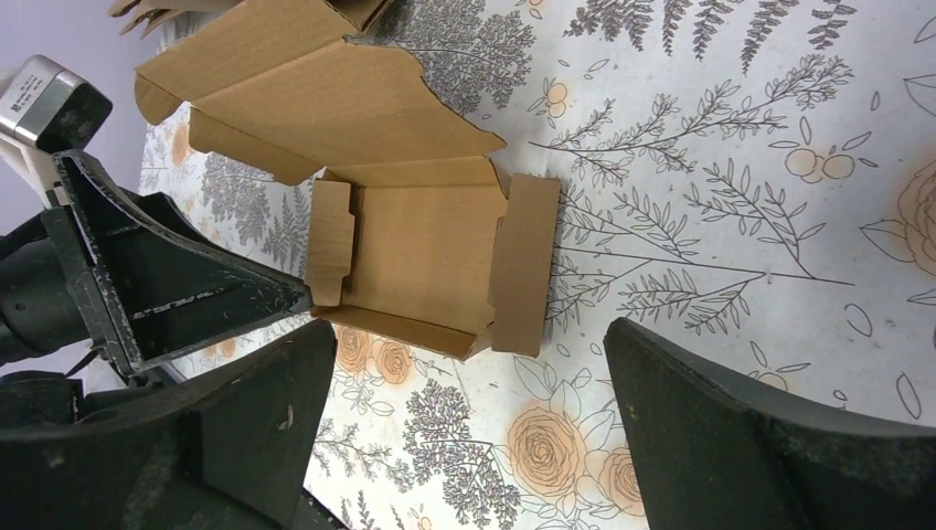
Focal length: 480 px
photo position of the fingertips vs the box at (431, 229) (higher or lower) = Lower
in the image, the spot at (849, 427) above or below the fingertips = Below
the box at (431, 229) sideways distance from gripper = Left by 2.2 centimeters
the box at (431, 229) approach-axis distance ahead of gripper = 10.7 centimeters
